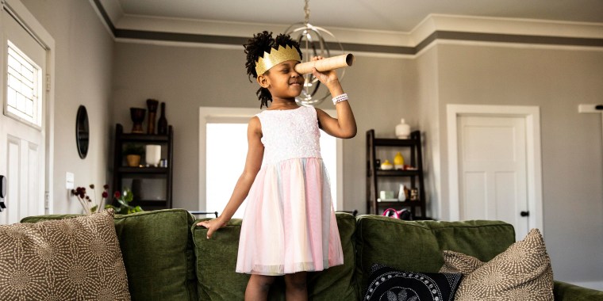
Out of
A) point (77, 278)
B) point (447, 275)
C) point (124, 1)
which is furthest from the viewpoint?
point (124, 1)

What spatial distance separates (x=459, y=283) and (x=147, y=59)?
4395mm

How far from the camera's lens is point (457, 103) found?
562cm

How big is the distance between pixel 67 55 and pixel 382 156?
3223 mm

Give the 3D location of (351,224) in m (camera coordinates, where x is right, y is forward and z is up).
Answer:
(0.19, 2.23, -0.28)

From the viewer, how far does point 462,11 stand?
5422 mm

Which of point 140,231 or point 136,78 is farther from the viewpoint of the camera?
point 136,78

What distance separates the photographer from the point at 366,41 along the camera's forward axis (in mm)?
6059

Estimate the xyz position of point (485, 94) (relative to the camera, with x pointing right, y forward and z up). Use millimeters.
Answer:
(1775, 5699, 541)

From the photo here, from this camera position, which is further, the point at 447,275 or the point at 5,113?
the point at 5,113

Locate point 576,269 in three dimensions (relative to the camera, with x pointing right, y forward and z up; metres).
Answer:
(2.71, 5.81, -1.18)

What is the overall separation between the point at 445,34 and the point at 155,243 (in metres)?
4.28

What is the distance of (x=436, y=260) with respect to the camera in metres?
2.25

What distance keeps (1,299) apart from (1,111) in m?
1.57

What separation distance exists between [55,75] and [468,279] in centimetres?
291

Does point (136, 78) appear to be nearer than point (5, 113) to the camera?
No

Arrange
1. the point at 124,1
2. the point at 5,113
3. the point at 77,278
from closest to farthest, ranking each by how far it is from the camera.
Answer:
the point at 77,278, the point at 5,113, the point at 124,1

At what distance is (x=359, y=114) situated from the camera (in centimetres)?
604

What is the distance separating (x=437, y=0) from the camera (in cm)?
512

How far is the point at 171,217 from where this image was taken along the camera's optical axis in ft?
6.92

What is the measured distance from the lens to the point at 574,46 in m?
5.92

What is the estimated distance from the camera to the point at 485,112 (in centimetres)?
569

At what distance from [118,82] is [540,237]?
4539mm
